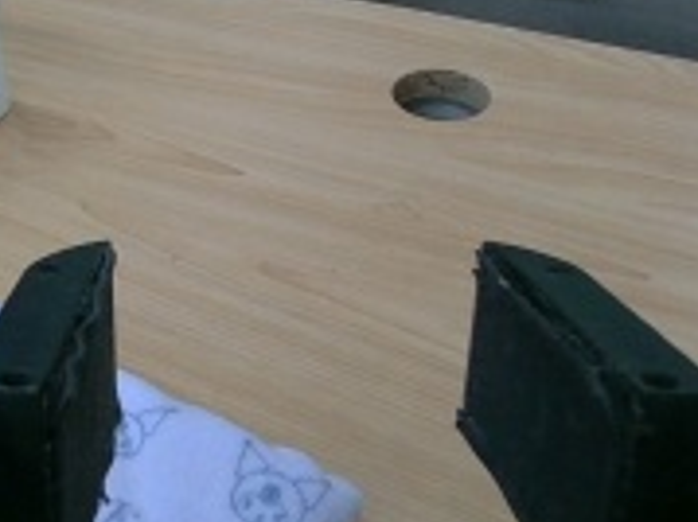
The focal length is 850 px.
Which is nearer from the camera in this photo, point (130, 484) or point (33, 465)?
point (33, 465)

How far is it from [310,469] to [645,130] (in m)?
0.268

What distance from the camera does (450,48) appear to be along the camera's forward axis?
0.481m

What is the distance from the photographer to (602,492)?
0.076 meters

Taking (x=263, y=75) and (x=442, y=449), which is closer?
(x=442, y=449)

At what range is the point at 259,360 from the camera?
1.009 ft

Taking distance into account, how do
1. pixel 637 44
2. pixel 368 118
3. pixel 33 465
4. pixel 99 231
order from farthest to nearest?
pixel 637 44 > pixel 368 118 > pixel 99 231 > pixel 33 465

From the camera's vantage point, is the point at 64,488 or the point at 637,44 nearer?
the point at 64,488

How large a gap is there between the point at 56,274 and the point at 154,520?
15.5 cm

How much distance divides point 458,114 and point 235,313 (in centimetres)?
17.2

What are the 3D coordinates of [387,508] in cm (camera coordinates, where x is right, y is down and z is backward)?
(1.1, 7.7, -26.7)

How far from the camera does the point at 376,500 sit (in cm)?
26.9

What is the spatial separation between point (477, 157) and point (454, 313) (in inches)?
4.04

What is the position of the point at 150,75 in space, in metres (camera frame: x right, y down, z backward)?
(-0.109, -0.101, -0.451)

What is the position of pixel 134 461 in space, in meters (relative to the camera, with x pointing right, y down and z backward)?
(-0.063, 0.059, -0.241)

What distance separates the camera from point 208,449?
0.800 ft

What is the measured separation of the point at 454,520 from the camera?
10.48 inches

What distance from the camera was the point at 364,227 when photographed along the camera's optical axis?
366mm

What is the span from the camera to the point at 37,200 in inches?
14.52

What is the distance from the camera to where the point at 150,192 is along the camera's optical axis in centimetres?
37.6

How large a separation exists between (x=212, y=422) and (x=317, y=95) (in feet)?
0.767

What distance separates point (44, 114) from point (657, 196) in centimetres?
29.4

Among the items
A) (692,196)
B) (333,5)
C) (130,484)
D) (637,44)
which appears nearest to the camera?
(130,484)
